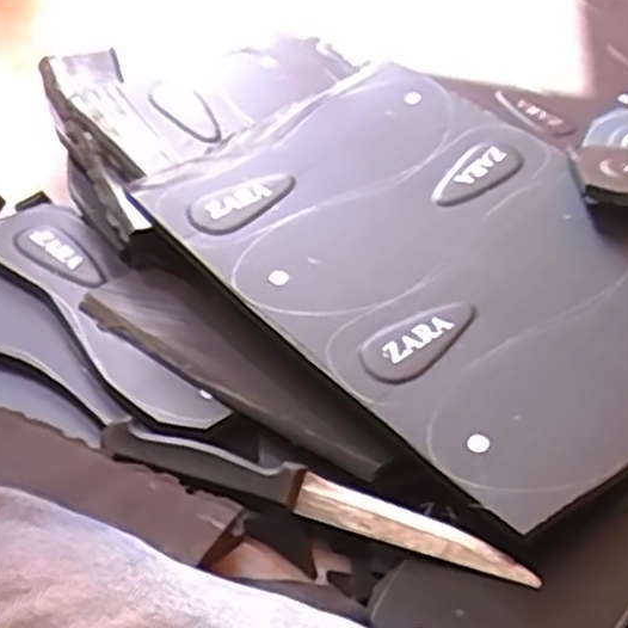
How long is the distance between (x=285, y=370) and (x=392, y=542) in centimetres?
13.0

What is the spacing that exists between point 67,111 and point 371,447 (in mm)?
380

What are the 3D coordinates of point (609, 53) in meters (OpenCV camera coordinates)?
(0.287, -0.253, 0.813)

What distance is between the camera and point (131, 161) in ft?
2.077

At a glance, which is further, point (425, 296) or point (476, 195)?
point (476, 195)

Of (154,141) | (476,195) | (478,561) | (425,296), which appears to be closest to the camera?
(478,561)

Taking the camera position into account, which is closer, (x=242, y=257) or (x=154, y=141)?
(x=242, y=257)

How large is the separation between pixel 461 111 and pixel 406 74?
65 mm

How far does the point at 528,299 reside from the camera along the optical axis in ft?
1.653

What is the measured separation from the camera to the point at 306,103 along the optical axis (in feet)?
2.178

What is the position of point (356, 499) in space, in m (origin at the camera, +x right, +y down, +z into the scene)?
(0.024, 0.104, 0.466)

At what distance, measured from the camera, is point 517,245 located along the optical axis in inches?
20.88

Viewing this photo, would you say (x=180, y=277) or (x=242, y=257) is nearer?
(x=242, y=257)

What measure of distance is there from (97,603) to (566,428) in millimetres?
256

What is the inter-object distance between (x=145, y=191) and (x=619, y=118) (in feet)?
1.140

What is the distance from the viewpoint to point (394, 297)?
511 millimetres

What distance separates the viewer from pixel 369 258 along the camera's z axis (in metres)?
0.534

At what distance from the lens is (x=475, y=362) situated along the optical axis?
0.474 m

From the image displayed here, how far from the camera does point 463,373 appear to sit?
468mm

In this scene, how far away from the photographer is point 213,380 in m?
0.528

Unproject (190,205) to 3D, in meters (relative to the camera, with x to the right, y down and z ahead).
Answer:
(-0.082, -0.072, 0.574)

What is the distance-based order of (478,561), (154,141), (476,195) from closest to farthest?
(478,561) → (476,195) → (154,141)

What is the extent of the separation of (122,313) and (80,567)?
11.24 inches
